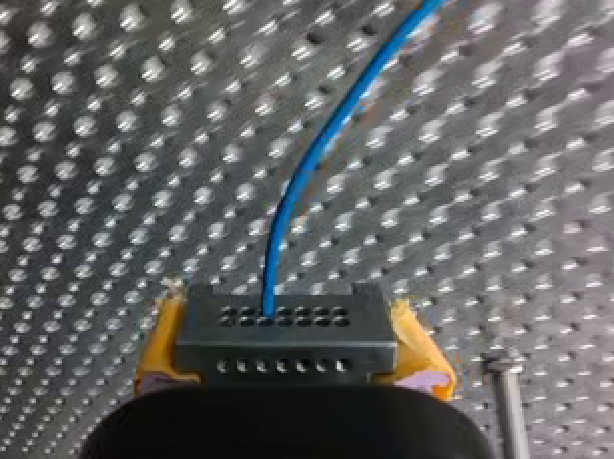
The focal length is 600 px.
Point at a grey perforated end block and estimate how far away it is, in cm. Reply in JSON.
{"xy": [322, 343], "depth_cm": 11.0}
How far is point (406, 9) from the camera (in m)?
0.20
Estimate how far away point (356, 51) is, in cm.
21.3
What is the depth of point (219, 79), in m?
0.23
